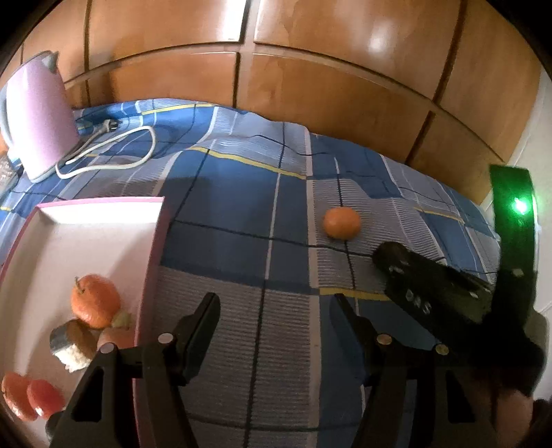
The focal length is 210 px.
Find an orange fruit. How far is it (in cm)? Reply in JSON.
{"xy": [95, 296], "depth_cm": 9.2}
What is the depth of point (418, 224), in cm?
23.2
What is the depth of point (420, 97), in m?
0.27
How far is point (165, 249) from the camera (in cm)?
16.3
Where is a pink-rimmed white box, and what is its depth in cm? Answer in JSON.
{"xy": [114, 238], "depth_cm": 15.2}
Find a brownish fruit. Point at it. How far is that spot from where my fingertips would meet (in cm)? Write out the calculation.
Where the fingertips would meet: pixel (273, 295), depth ≈ 13.1 cm
Brownish fruit: pixel (342, 221), depth ≈ 19.0 cm
Ahead = object depth − fingertip depth = 19.0 − 13.1 = 5.9 cm
Right of the fingertips ≈ 6.4 cm
Down from the fingertips ≈ -5.2 cm
Distance = √(ahead² + right² + down²) = √(5.9² + 6.4² + (-5.2)²) = 10.1 cm
